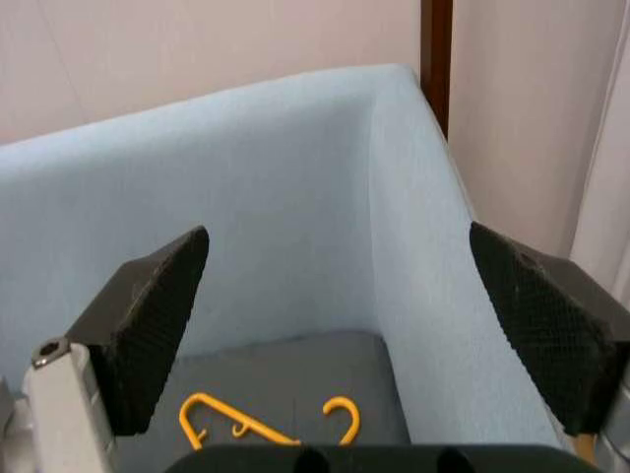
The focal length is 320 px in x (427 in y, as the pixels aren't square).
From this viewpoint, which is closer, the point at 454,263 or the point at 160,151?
the point at 454,263

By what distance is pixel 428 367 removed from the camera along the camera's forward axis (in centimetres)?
33.1

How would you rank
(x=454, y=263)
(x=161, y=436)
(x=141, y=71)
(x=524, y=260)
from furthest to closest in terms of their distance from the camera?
(x=141, y=71), (x=161, y=436), (x=454, y=263), (x=524, y=260)

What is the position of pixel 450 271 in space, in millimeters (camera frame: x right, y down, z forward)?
(153, 27, 348)

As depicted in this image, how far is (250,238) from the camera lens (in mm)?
604

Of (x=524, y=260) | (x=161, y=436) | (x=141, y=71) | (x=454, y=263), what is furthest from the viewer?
(x=141, y=71)

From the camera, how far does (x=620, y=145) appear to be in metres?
0.623

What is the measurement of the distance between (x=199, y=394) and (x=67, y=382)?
540 millimetres

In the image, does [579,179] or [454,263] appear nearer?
[454,263]

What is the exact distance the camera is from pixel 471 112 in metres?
0.714

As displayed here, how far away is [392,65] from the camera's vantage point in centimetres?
55.9

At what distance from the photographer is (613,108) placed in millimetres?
627

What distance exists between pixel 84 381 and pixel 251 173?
1.688 ft

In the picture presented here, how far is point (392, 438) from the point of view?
462 mm

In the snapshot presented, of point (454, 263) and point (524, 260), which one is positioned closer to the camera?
point (524, 260)

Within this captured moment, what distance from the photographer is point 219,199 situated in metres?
0.579

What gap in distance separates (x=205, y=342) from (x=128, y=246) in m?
0.210

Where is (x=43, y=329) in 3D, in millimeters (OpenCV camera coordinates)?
(-560, 144, 663)

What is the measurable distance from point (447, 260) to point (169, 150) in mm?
464

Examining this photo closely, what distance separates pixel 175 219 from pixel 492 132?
706mm

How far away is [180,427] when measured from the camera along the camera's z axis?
1.700 feet

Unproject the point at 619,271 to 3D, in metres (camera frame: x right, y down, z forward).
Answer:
(0.644, 0.052, 0.655)

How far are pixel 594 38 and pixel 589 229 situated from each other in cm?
30.7
